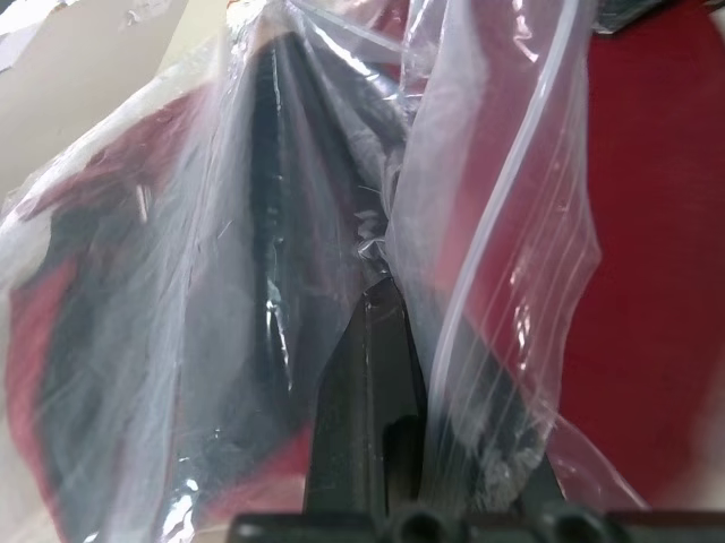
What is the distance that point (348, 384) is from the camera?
6.5cm

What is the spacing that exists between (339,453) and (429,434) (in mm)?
14

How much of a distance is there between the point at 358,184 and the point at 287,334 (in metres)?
0.046

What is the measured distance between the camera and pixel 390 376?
0.065 meters

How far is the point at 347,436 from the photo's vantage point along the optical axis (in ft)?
0.195

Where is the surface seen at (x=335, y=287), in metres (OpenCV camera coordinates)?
(-0.006, 0.003, 0.105)

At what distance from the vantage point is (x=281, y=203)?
116mm

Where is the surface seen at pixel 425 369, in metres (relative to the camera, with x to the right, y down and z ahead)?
(0.010, 0.015, 0.069)

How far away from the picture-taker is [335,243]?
111 millimetres

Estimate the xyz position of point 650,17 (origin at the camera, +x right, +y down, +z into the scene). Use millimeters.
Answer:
(114, -102, 174)

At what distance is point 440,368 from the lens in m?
0.068

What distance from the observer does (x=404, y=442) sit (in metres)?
0.062

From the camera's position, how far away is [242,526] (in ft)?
0.169

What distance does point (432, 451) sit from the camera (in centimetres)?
6.3
